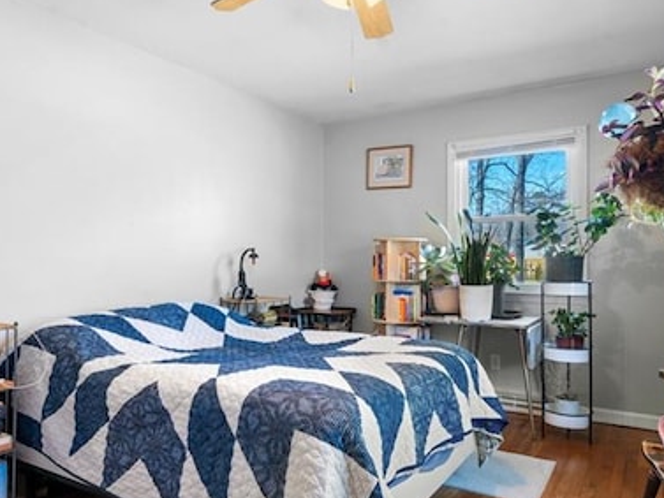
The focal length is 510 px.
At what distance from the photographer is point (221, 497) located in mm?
1699

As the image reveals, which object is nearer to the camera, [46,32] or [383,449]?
[383,449]

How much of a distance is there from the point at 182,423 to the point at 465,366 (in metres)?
1.36

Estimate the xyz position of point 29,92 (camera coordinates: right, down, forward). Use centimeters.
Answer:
(-154, -80, 265)

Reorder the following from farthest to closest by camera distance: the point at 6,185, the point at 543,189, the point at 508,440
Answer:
the point at 543,189 → the point at 508,440 → the point at 6,185

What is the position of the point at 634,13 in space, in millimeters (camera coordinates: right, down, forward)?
(1558, -1208, 2595)

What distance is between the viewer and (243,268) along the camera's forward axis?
3.86 m

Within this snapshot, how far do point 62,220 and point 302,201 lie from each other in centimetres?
216

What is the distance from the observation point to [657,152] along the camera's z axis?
2.86 feet

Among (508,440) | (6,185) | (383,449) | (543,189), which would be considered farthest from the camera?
(543,189)

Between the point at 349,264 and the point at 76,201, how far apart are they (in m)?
2.43

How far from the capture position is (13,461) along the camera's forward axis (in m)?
2.24

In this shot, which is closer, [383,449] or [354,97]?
[383,449]

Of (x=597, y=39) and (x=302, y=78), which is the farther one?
(x=302, y=78)

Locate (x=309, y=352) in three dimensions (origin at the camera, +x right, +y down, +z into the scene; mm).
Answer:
(-116, 547, 2631)

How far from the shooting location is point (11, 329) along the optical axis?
94.6 inches

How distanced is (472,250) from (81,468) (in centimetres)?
260

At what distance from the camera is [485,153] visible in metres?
4.04

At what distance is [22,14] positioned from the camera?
2.62m

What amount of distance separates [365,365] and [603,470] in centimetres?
164

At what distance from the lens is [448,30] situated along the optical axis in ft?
9.32

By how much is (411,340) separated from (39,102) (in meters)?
2.33

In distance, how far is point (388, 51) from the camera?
314 centimetres
